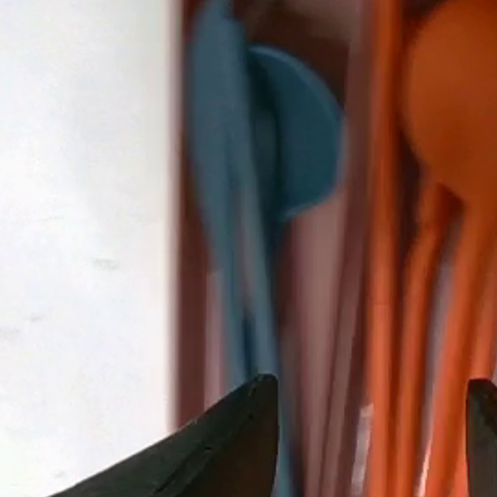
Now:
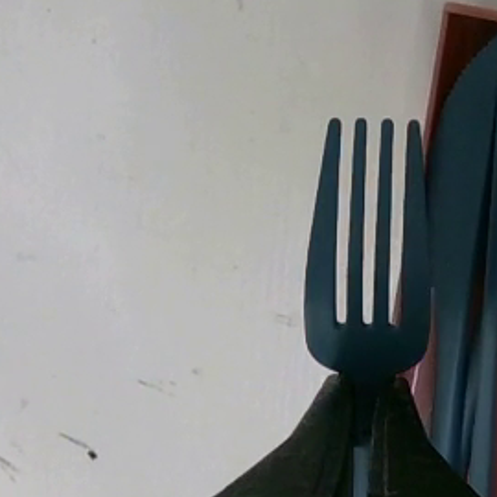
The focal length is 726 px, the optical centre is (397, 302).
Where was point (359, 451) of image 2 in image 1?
on the gripper
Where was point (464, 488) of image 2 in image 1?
on the gripper
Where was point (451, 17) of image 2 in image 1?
out of view
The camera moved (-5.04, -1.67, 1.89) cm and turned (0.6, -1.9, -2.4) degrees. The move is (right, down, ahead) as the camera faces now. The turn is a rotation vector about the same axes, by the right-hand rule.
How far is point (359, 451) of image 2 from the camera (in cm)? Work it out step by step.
Same point in image 1: it moves with the camera, so can't triangulate
Estimated depth ≈ 10.7 cm
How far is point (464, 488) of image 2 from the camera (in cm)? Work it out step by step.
Same point in image 1: it moves with the camera, so can't triangulate
Estimated depth ≈ 8.8 cm
